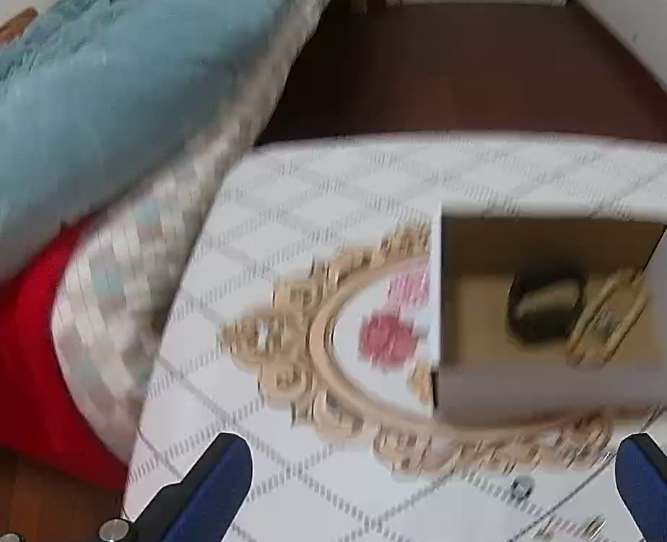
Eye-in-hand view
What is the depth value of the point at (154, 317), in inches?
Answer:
16.2 in
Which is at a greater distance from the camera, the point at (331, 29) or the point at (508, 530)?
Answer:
the point at (331, 29)
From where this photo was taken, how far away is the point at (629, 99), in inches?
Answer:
47.0 in
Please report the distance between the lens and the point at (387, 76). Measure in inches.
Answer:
57.1 in
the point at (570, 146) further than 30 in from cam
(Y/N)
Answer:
N
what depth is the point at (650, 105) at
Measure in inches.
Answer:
45.8 in
